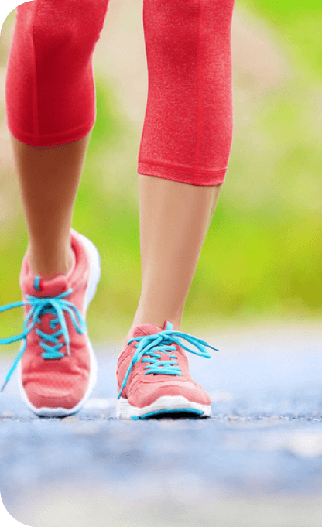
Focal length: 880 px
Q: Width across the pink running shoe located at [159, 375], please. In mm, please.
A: 102
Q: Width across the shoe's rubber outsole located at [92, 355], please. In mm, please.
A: 100
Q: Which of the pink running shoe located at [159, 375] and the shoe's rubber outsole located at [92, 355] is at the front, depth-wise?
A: pink running shoe
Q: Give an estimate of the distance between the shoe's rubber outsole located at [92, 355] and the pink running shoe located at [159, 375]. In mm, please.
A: 252
